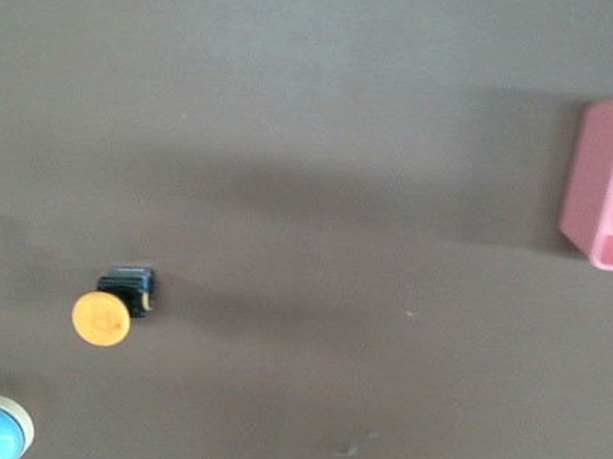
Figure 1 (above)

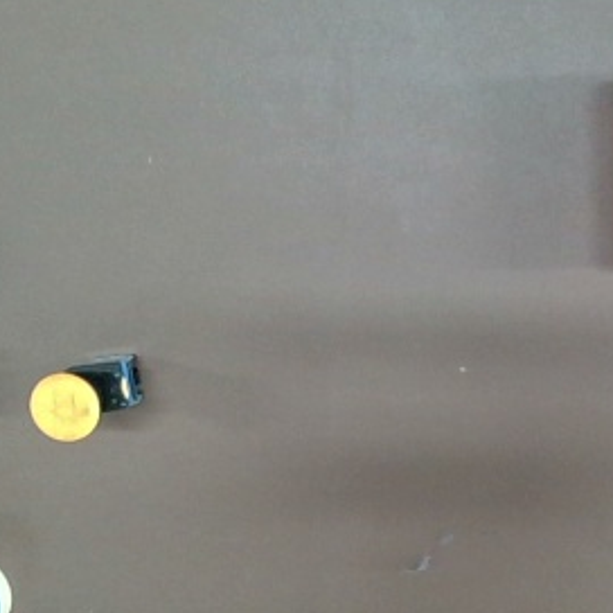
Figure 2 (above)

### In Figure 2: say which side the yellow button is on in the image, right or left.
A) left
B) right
A)

